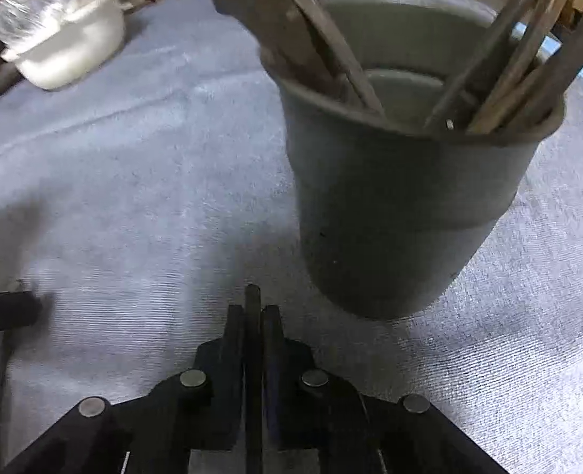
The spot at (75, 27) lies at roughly 0.25 m from the camera.
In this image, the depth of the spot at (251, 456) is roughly 0.09 m.
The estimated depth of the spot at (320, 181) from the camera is 0.07 m.
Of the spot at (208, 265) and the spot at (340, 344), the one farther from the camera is the spot at (208, 265).
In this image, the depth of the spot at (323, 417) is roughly 0.07 m.
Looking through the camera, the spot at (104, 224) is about 0.17 m away.
